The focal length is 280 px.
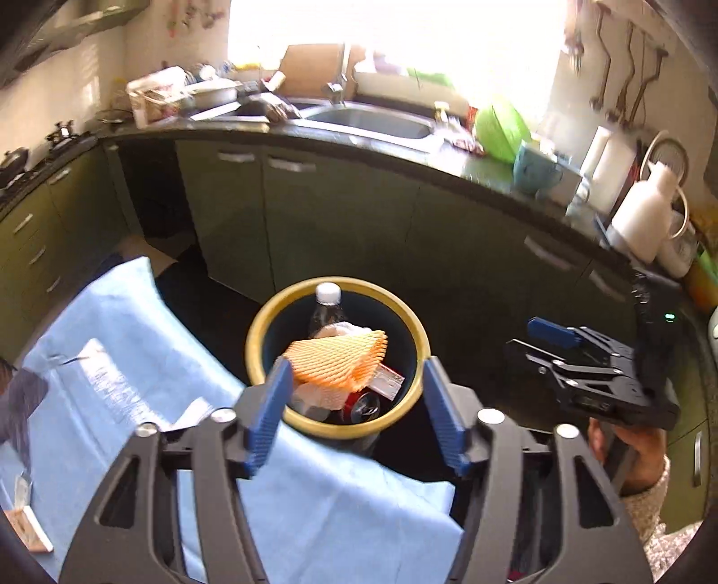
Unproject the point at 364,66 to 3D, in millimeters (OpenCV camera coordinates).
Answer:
(33, -888, 808)

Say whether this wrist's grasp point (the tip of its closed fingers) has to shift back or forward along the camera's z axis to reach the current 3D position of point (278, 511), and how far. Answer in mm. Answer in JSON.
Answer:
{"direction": "forward", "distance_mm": 37}

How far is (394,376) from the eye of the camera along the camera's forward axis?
354 millimetres

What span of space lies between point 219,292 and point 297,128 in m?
0.881

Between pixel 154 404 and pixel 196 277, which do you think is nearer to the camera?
pixel 154 404

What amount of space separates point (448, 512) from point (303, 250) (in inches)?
28.15

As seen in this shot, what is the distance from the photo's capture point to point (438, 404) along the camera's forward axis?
90mm

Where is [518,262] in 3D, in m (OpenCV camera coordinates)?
(0.353, -0.070, 0.523)

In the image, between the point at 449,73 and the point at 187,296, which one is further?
the point at 187,296

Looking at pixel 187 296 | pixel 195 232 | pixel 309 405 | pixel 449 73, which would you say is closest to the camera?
pixel 309 405

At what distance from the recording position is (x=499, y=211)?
18.58 inches

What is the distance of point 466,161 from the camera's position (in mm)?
523

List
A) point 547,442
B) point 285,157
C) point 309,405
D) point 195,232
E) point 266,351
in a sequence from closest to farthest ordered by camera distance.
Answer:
1. point 547,442
2. point 309,405
3. point 266,351
4. point 285,157
5. point 195,232

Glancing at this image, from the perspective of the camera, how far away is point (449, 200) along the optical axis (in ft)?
1.655

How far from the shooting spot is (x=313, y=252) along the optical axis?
768 millimetres

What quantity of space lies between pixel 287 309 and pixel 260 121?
557mm

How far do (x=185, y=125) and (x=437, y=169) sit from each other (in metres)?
0.787

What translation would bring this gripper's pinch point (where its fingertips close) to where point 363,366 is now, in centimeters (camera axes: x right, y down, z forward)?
(0.8, 4.6, 17.3)

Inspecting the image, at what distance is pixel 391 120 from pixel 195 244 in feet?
3.032

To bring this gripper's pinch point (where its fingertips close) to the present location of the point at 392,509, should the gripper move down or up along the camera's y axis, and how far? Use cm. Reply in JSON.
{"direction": "down", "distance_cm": 14.5}

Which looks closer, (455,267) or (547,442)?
(547,442)

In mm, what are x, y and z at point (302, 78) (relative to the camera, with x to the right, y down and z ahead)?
(-220, -887, 864)

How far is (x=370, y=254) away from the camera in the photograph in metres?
0.688

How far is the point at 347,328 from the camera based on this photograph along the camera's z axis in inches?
14.75

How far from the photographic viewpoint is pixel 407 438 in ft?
2.811

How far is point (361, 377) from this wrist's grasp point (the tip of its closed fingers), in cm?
18.2

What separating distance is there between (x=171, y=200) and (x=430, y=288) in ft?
3.418
